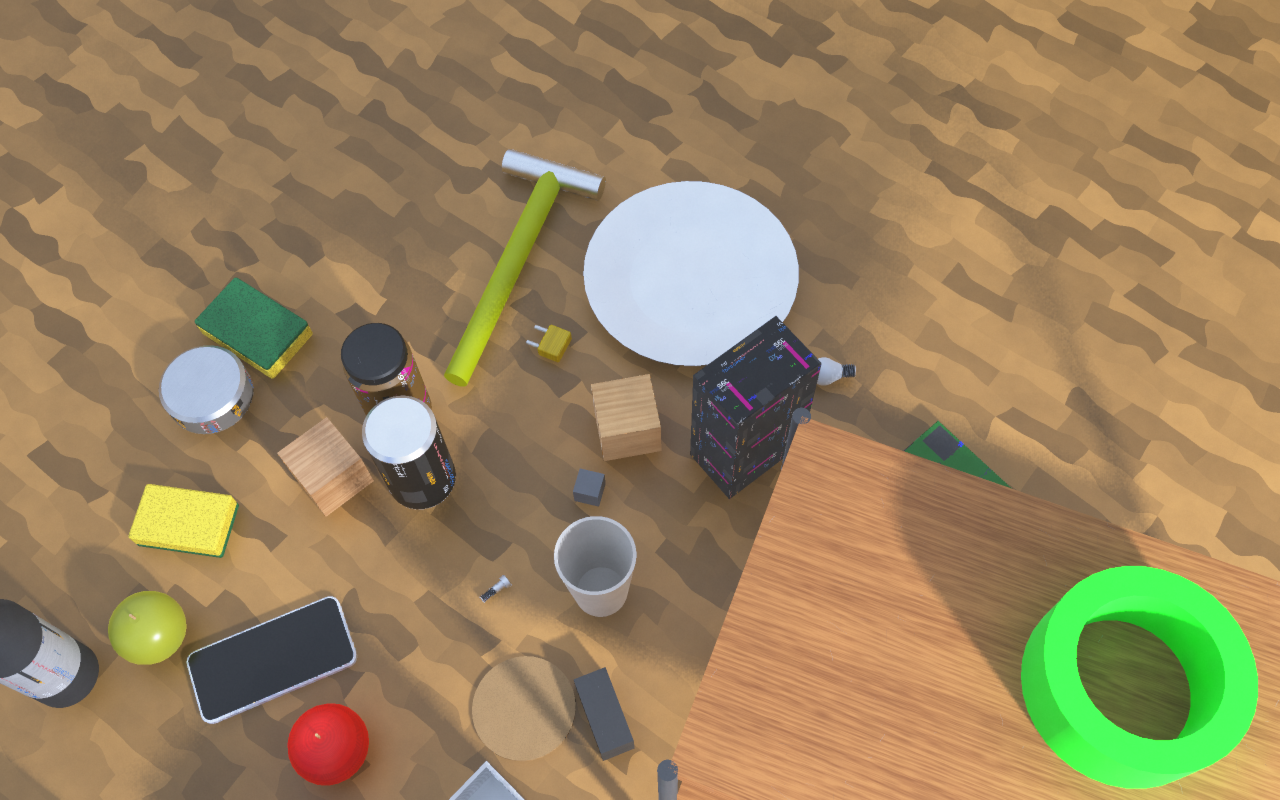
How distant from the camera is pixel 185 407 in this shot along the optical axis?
1.221 meters

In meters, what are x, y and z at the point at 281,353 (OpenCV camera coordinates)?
(-0.358, -0.046, 1.258)

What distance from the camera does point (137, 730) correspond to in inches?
44.20

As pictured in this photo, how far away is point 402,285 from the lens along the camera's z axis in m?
1.316

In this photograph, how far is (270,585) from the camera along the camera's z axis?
1.178 m

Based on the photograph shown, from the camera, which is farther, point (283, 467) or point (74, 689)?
point (283, 467)

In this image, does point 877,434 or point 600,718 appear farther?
point 877,434

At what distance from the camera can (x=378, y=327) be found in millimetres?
1143

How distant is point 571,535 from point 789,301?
35.1cm

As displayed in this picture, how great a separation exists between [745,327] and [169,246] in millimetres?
619

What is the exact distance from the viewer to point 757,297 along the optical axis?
129.3 cm

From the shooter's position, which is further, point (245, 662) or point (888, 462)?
point (245, 662)

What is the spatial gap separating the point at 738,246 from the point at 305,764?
2.169 feet

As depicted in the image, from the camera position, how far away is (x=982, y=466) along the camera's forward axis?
119.3 centimetres

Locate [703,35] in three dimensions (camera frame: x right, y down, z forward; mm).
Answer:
(73, -421, 1453)

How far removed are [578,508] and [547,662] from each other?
5.96 inches

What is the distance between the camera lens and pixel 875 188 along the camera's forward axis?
1.357 meters

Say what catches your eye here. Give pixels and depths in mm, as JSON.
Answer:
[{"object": "box", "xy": [750, 405], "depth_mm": 1056}, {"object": "cup", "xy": [596, 563], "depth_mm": 1167}]
